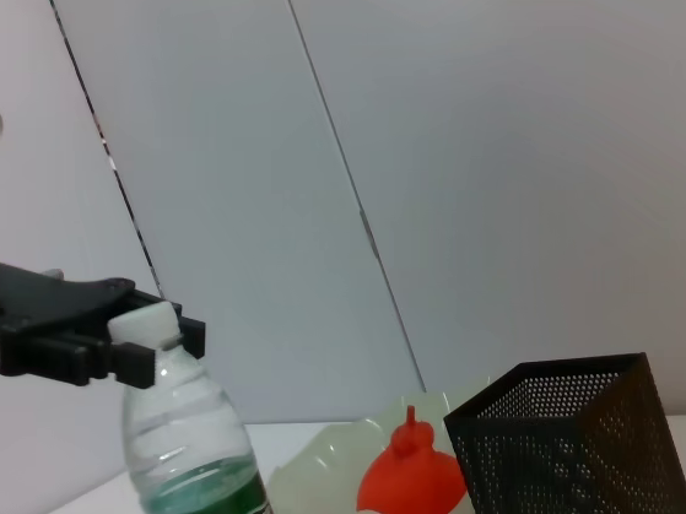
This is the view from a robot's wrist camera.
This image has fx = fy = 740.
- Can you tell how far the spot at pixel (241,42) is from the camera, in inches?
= 30
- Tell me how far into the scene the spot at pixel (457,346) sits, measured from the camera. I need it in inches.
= 26
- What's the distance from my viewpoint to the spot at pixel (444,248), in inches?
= 26
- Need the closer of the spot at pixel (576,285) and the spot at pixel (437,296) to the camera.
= spot at pixel (576,285)
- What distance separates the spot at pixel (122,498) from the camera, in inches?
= 33
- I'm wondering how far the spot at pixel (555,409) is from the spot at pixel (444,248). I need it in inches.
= 11
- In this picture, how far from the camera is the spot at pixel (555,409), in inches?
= 15
